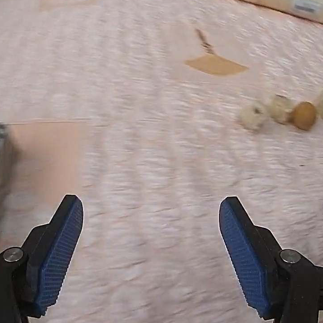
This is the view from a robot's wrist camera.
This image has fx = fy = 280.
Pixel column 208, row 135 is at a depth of 24.0 cm.
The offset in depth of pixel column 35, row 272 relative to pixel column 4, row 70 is -20.2 cm.
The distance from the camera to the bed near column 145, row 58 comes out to 29.7 cm.
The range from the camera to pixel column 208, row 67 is 29.7 cm.
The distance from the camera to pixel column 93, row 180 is 20.6 cm.
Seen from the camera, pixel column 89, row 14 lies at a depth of 35.4 cm.
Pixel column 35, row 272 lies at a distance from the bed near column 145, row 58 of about 27.2 cm.
